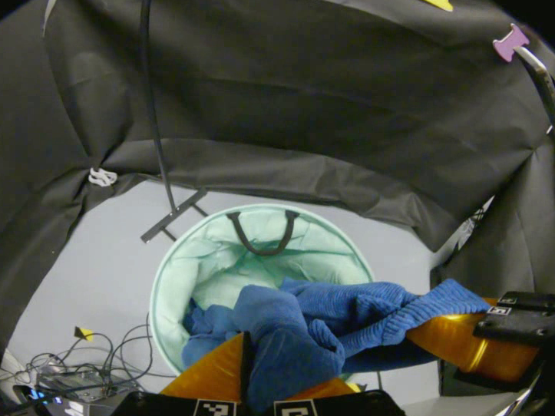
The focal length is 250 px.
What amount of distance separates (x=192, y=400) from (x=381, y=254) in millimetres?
940

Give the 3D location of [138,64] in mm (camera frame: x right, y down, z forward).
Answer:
(-362, -459, 481)

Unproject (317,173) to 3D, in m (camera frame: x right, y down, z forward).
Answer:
(0.129, -0.126, 0.780)

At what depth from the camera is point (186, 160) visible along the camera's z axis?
2.372ft

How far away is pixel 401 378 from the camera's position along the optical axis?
1.714ft

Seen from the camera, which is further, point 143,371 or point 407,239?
point 407,239

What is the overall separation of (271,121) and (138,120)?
1.350ft

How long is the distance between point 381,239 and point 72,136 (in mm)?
1253

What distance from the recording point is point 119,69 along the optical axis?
0.482 meters

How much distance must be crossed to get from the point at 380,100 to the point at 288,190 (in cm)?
44.7

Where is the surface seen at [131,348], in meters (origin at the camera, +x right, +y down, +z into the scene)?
(-0.400, 0.434, 0.481)

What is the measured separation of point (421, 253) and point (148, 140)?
1164 mm

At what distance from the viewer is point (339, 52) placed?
0.459 m

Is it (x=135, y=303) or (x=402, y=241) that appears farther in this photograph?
(x=402, y=241)

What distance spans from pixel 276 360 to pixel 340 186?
78.4cm

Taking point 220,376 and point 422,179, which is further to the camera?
point 422,179

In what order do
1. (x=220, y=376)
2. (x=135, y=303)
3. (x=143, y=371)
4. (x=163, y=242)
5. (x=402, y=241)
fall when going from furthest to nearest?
(x=402, y=241), (x=163, y=242), (x=135, y=303), (x=143, y=371), (x=220, y=376)

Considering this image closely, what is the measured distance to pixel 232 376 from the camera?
0.266 feet

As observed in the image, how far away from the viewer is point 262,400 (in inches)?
2.61

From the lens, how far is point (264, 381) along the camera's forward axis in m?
0.077

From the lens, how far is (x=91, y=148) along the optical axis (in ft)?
2.212

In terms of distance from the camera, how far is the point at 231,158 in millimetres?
725

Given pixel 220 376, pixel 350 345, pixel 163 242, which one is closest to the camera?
pixel 220 376
